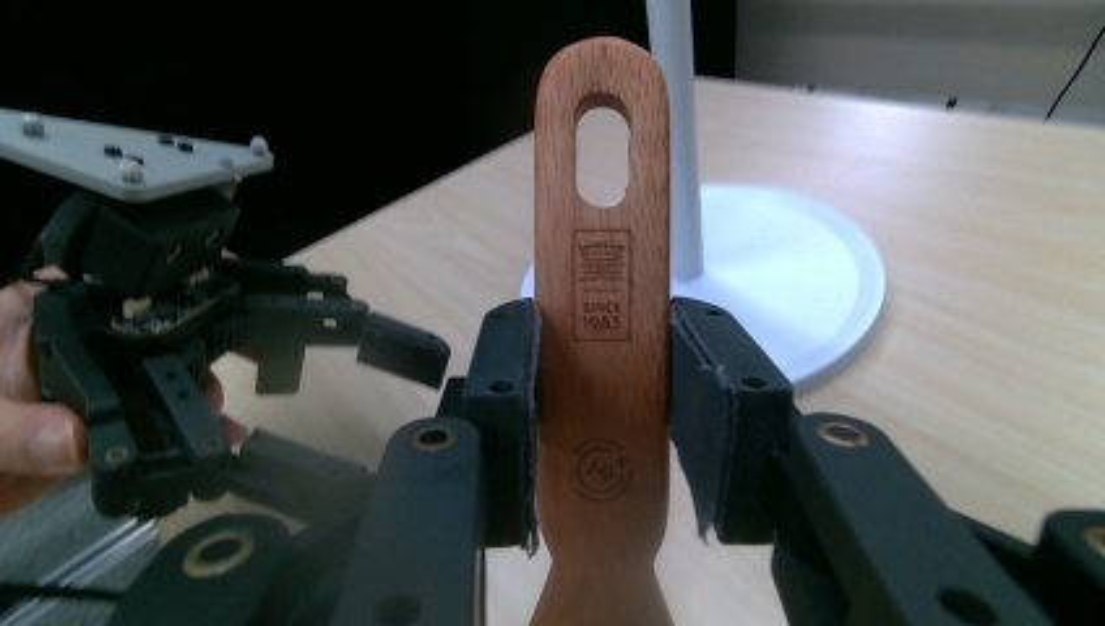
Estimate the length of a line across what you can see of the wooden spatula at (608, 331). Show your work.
Physical span ≈ 1.9 cm
Endpoints: (543, 331), (668, 331)
Span in the image = 668 - 543 = 125 px
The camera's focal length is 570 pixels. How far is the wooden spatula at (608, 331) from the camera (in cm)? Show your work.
Distance from the camera = focal length · physical span / span in the image = 570 · 1.9 / 125 = 8.7 cm
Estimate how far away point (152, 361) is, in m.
0.181
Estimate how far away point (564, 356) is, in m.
0.089
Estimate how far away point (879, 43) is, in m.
1.333
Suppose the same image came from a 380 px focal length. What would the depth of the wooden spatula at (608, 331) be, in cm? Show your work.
Distance from the camera = focal length · physical span / span in the image = 380 · 1.9 / 125 = 5.8 cm
